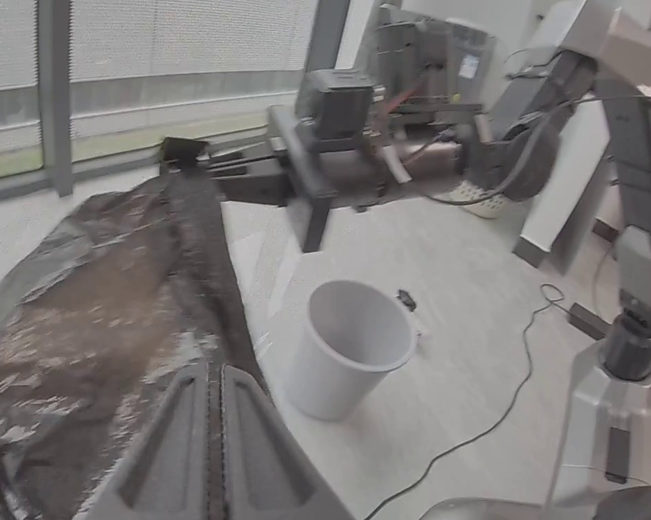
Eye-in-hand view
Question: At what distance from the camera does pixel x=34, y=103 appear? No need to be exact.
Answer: 34 in.

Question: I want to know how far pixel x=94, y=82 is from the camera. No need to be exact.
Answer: 39 in.

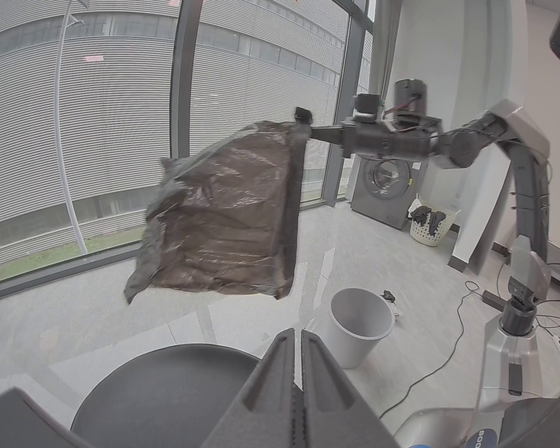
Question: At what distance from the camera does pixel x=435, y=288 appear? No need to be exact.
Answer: 41 in.

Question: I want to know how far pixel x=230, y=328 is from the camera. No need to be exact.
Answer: 31 in.

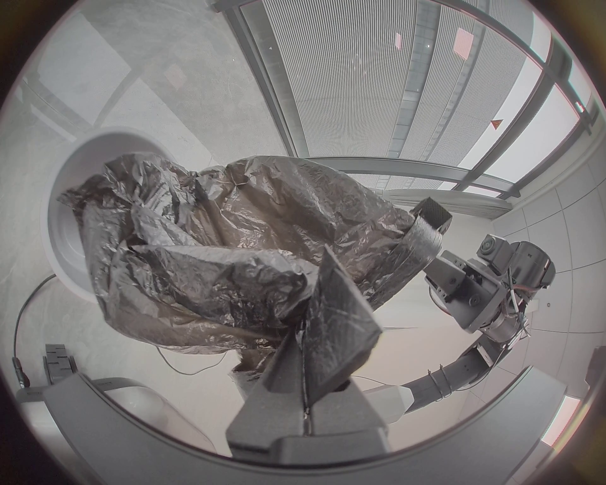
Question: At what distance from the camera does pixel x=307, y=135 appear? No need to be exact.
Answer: 50 in.

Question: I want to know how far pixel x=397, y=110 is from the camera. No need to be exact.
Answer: 35 in.

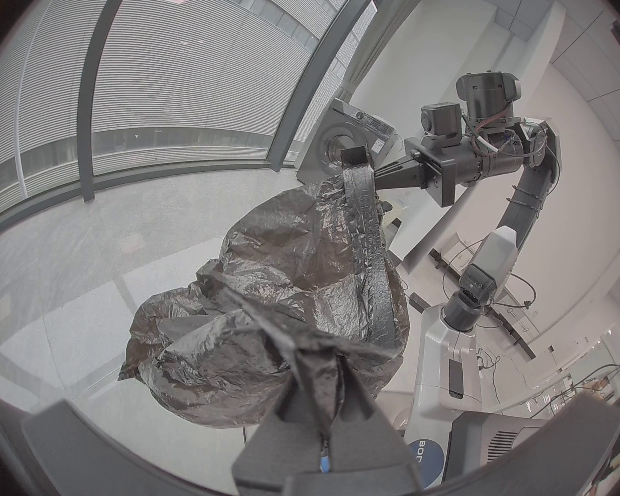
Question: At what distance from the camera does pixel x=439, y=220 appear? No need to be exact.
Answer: 48 in.

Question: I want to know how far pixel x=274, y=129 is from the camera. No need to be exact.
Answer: 60 in.

